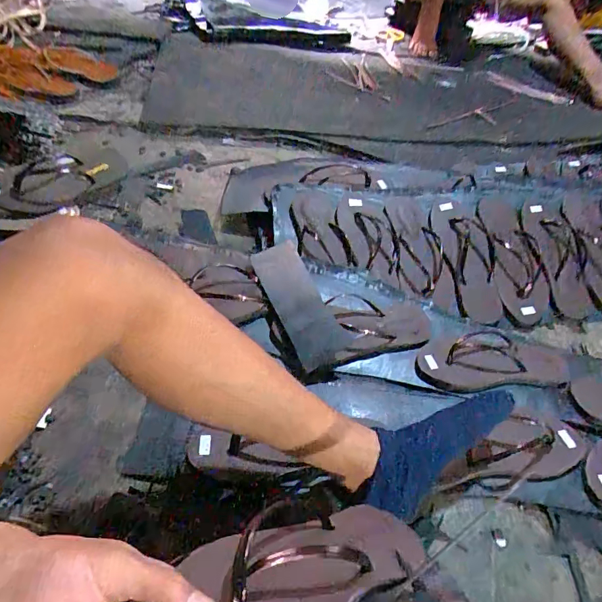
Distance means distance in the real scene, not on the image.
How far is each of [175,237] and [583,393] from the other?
2.302ft

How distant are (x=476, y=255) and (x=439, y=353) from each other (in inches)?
9.13

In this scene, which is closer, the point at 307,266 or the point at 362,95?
the point at 307,266

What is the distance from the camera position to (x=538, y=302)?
76.3 cm

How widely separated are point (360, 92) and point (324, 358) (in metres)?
0.911

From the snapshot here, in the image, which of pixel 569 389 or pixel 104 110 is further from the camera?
pixel 104 110

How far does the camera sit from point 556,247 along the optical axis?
2.728ft

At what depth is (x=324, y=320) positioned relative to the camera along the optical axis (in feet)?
2.118

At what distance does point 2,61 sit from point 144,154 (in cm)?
39.8

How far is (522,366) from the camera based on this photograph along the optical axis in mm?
656

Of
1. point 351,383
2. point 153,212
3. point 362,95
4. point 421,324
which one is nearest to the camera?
point 351,383

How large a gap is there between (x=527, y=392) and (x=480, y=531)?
0.706ft

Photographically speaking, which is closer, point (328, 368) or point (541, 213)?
point (328, 368)

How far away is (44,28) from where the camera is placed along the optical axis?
43.18 inches

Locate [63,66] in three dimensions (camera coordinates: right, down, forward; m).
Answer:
(-0.536, -0.528, 0.989)

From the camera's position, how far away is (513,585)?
462 mm

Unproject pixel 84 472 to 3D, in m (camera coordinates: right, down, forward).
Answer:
(-0.251, 0.199, 0.506)

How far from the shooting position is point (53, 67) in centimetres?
99.6

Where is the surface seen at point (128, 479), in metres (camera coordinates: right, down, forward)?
(-0.200, 0.207, 0.505)

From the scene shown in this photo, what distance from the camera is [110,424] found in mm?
524

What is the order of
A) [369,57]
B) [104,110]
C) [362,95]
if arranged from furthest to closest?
[369,57] → [362,95] → [104,110]

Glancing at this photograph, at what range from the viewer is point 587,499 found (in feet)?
1.744

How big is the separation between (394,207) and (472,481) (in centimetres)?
46.8
